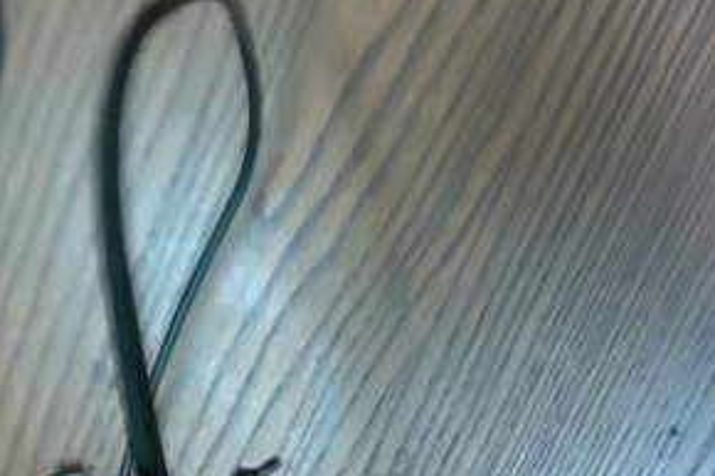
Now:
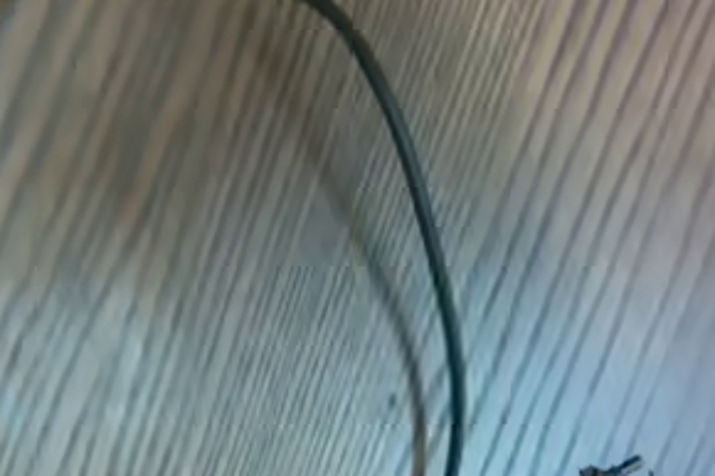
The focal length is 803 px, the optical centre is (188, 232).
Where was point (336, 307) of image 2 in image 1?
[627, 336]
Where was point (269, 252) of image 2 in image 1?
[571, 277]
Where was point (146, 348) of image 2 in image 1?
[450, 343]
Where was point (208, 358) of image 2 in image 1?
[502, 362]
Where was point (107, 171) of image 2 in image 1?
[437, 190]
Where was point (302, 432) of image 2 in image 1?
[581, 444]
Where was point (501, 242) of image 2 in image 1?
out of view
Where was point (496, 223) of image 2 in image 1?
out of view
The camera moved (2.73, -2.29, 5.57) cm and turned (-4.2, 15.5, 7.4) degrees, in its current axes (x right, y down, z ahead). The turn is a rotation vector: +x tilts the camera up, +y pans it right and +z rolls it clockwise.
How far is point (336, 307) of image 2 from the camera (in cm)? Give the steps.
Match in image 1: (627, 336)
Lens distortion: small
Corrected for the turn = (627, 336) rotated by (4.2, -15.5, -7.4) degrees = (380, 231)
Parallax in y = 231 - 307 = -76 px
Pixels from centre = 231 - 232 = -1 px
Depth = (focal length * move down - pixels from centre * move ahead) / parallax = (803 * (-2.29) - (-1) * 5.57) / (-76) = (-1838.87 - (-5.57)) / (-76) = -1833.3 / (-76) = 24.1 cm
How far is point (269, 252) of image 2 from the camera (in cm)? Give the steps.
Match in image 1: (571, 277)
Lens distortion: small
Corrected for the turn = (571, 277) rotated by (4.2, -15.5, -7.4) degrees = (329, 184)
Parallax in y = 184 - 252 = -68 px
Pixels from centre = 184 - 232 = -48 px
Depth = (focal length * move down - pixels from centre * move ahead) / parallax = (803 * (-2.29) - (-48) * 5.57) / (-68) = (-1838.87 - (-267.36)) / (-68) = -1571.51 / (-68) = 23.1 cm
